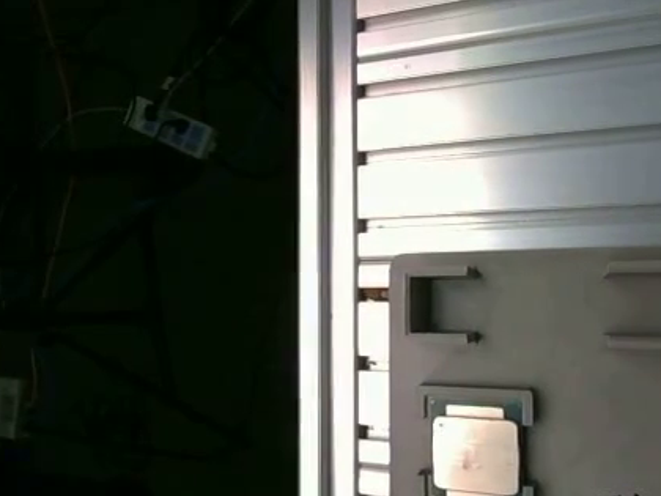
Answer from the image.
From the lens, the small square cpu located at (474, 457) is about 294 mm away.
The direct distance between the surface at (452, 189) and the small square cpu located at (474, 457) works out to 133 mm.
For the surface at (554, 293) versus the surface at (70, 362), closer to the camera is the surface at (554, 293).
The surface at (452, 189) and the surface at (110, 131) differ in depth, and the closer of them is the surface at (452, 189).
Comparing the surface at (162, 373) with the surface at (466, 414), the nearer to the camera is the surface at (466, 414).
